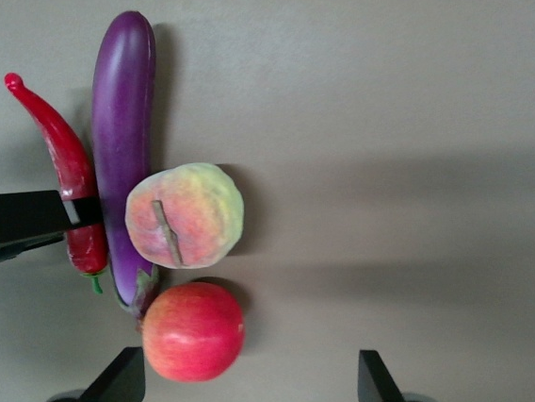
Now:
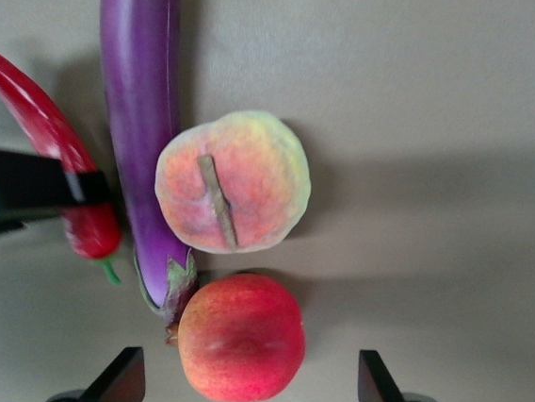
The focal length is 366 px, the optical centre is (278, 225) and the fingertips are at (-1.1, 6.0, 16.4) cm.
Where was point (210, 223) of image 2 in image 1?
[162, 247]
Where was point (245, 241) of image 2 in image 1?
[188, 261]
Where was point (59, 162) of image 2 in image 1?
[58, 193]
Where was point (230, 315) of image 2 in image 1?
[180, 314]
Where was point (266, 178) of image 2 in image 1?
[198, 219]
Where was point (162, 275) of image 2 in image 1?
[132, 280]
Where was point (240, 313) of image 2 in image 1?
[188, 313]
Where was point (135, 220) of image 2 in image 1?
[112, 239]
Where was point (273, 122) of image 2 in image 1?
[210, 174]
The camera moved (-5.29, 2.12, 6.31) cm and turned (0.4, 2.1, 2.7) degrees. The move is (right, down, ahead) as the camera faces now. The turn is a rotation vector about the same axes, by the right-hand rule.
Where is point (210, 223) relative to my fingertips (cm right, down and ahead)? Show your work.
Match in image 1: (162, 247)
Lens distortion: small
Without the rotation = (162, 247) rotated by (-0.4, -2.1, -2.7) degrees = (148, 256)
Parallax in x = 148 - 210 = -62 px
Pixels from centre = 148 - 278 = -130 px
Depth = (focal length × move right - pixels from centre × move ahead) / parallax = (366 × (-5.29) - (-130) × 6.31) / (-62) = (-1936.14 - (-820.3)) / (-62) = -1115.84 / (-62) = 18.0 cm
Right of the camera = (x - centre x) × depth / focal length = (210 - 278) × 18.0 / 366 = -3.3 cm
Down from the camera = (y - centre y) × depth / focal length = (223 - 225) × 18.0 / 366 = -0.1 cm
Offset = (right, down, depth) - fingertips = (-3.3, -0.1, 18.0) - (-1.1, 6.0, 16.4) = (-2.2, -6.1, 1.6) cm
Between the fingers? no
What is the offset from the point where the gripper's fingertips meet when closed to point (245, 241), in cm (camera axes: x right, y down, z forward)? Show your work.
Match in image 1: (188, 261)
Lens distortion: small
Without the rotation = (188, 261) rotated by (-0.4, -2.1, -2.7) degrees = (175, 269)
Parallax in x = 175 - 245 = -70 px
Pixels from centre = 175 - 278 = -103 px
Depth = (focal length × move right - pixels from centre × move ahead) / parallax = (366 × (-5.29) - (-103) × 6.31) / (-70) = (-1936.14 - (-649.93)) / (-70) = -1286.21 / (-70) = 18.4 cm
Right of the camera = (x - centre x) × depth / focal length = (245 - 278) × 18.4 / 366 = -1.7 cm
Down from the camera = (y - centre y) × depth / focal length = (241 - 225) × 18.4 / 366 = 0.8 cm
Offset = (right, down, depth) - fingertips = (-1.7, 0.8, 18.4) - (-1.1, 6.0, 16.4) = (-0.6, -5.2, 2.0) cm
Between the fingers? no
